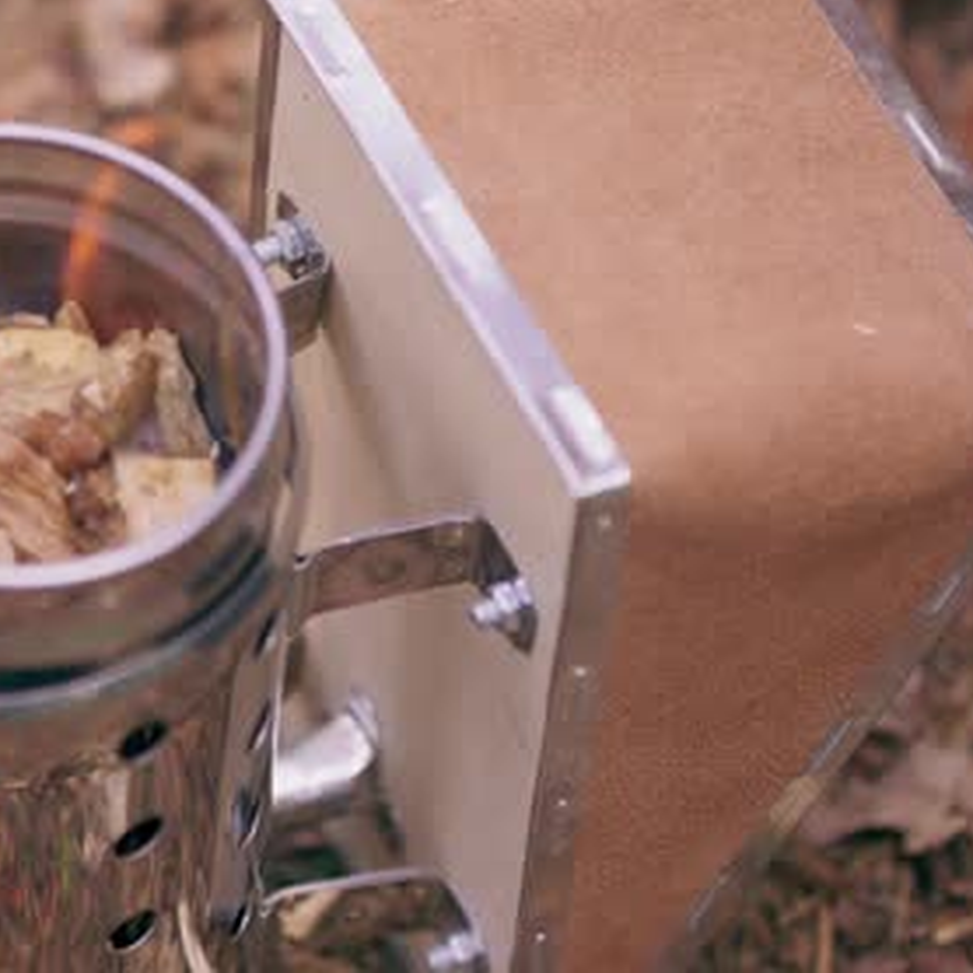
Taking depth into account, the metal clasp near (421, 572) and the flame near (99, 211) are 89 mm apart.
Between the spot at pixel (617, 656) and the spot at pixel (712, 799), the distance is 60 mm.
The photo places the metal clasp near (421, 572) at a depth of 698 mm.
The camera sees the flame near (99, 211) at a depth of 694 mm.
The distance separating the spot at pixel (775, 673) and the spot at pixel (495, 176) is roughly 109 mm.
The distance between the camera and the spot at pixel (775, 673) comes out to 716 mm.
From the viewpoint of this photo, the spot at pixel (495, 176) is 703 mm away.
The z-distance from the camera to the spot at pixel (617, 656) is 697 mm.
